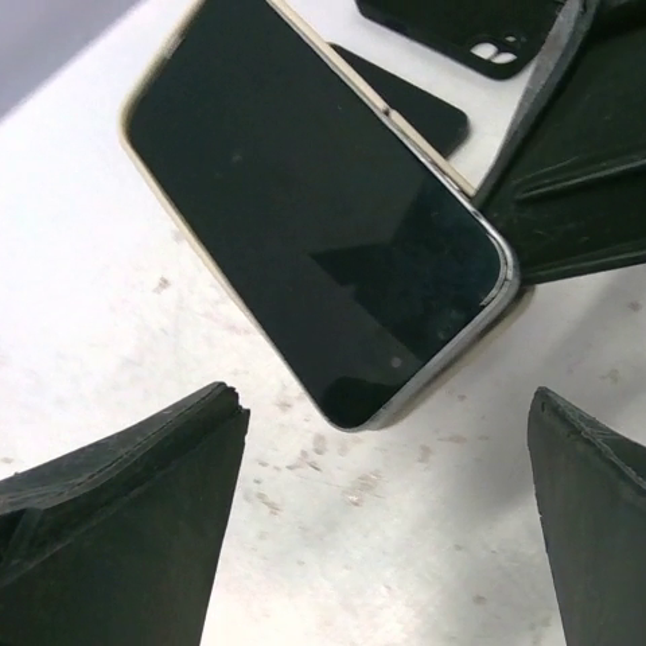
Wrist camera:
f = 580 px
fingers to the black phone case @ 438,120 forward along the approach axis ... 238 mm
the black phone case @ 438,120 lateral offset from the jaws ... 25 mm to the right
